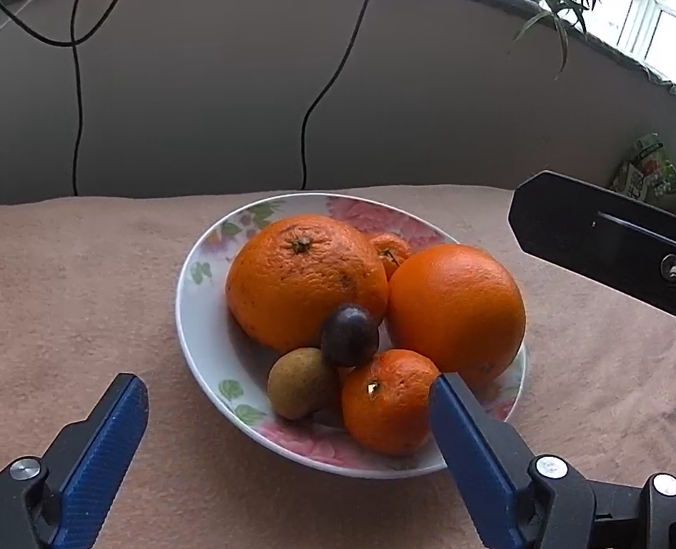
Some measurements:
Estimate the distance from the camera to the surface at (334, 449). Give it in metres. 0.159
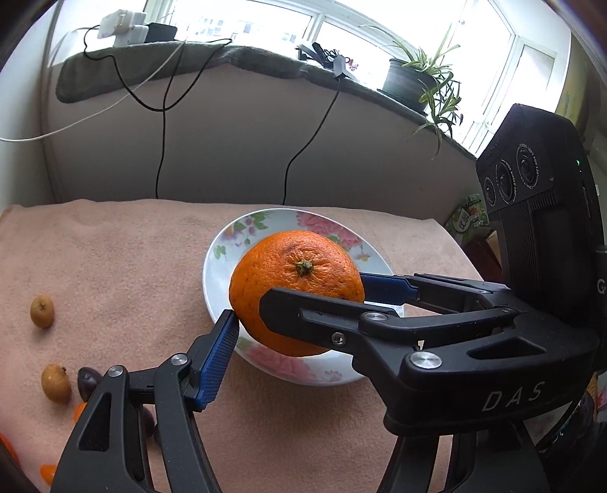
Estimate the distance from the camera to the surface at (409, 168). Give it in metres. 0.513
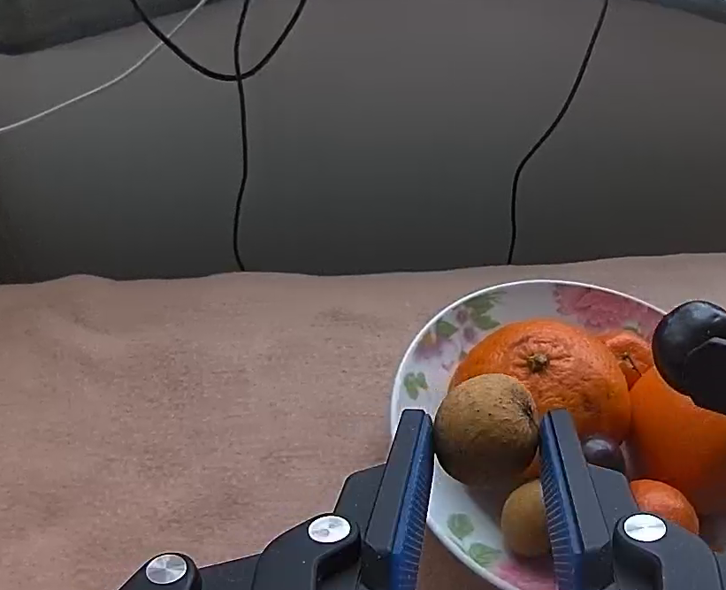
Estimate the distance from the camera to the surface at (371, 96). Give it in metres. 0.387
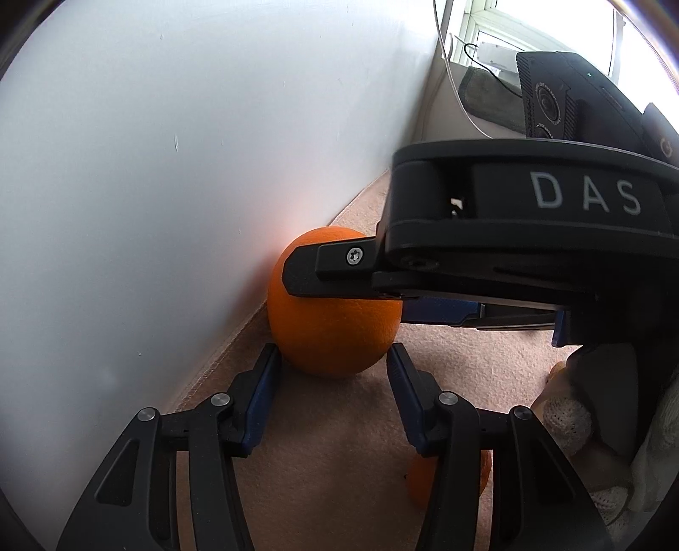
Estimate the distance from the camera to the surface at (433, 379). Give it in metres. 0.089
